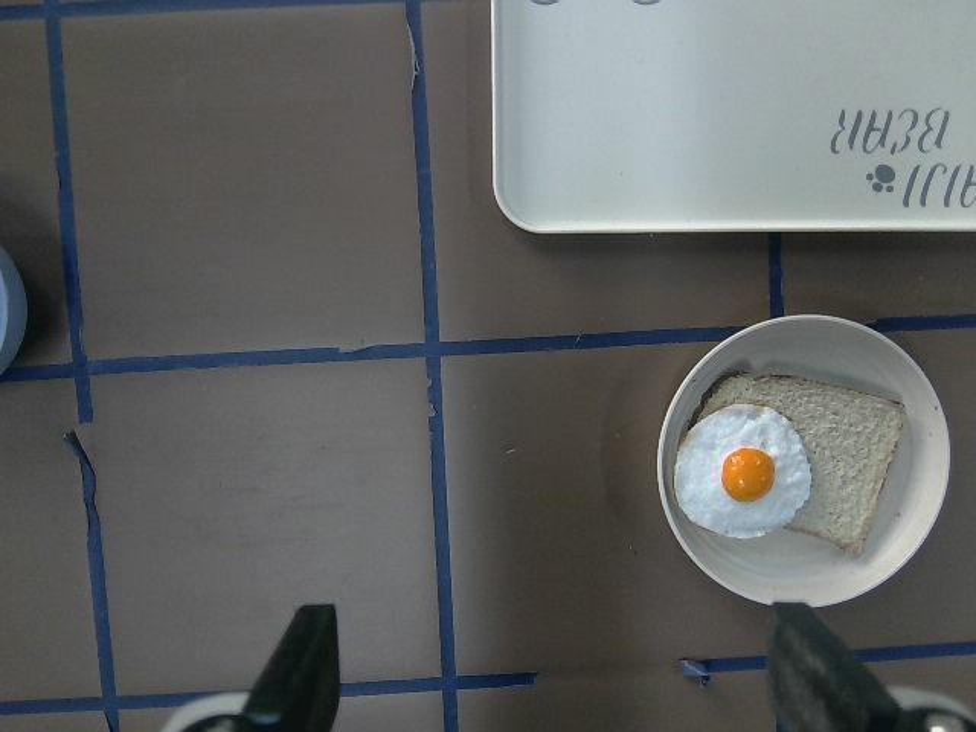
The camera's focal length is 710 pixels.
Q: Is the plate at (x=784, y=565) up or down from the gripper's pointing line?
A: down
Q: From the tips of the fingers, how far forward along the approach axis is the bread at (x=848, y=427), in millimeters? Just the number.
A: 319
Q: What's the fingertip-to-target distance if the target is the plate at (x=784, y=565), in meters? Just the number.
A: 0.395
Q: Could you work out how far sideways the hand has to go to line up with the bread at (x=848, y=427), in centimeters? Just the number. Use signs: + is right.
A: +23.0
